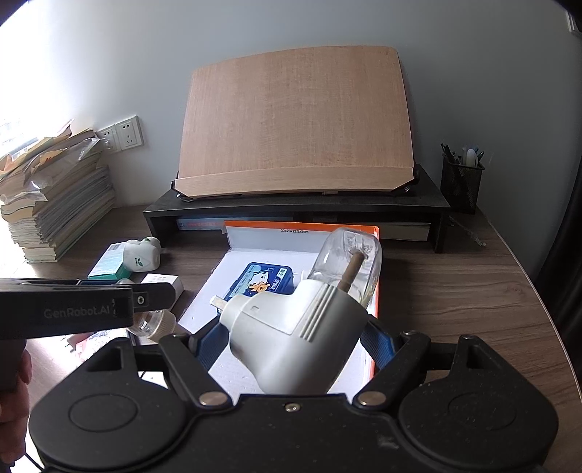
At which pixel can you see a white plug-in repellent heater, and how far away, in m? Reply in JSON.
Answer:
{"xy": [291, 338], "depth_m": 0.102}

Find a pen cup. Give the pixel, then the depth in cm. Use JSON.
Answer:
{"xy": [460, 182], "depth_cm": 42.1}

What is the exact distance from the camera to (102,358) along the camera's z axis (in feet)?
0.219

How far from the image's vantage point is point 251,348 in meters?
0.109

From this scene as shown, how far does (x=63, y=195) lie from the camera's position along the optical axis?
0.481 metres

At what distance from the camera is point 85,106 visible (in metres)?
0.524

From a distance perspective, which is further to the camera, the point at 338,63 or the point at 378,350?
the point at 338,63

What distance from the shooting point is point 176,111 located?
0.519m

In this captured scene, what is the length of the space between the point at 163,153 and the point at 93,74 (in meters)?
0.358

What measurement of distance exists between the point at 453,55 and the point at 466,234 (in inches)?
13.79

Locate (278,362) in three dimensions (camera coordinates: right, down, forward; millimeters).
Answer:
(-6, 41, 99)

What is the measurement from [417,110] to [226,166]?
1.222 ft

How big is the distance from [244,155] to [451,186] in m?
0.380

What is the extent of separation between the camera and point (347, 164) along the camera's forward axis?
0.377m

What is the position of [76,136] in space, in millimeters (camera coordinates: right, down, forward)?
(-570, -315, 496)

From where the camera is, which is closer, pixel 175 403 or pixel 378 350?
pixel 175 403

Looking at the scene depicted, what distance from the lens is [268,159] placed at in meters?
0.401

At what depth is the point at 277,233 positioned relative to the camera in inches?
15.38

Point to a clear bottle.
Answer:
(345, 258)
